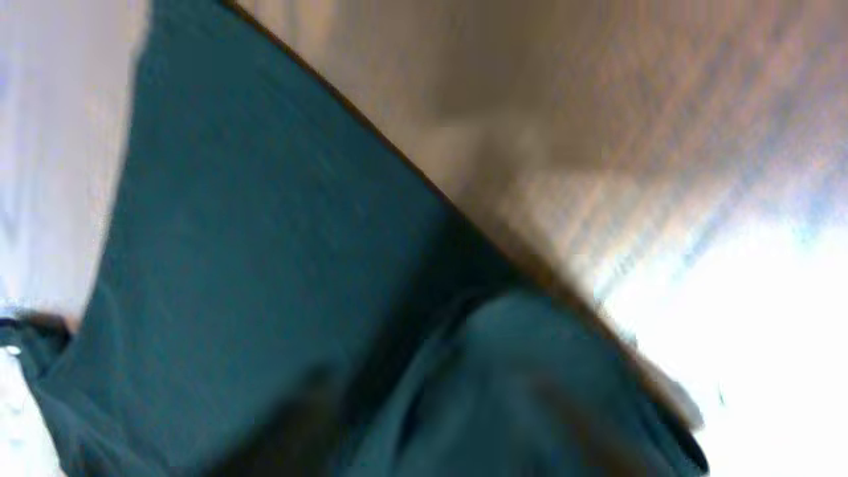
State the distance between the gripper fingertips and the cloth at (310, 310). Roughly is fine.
0.13 m
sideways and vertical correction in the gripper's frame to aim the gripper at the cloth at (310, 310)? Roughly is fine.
left 0.05 m / down 0.05 m
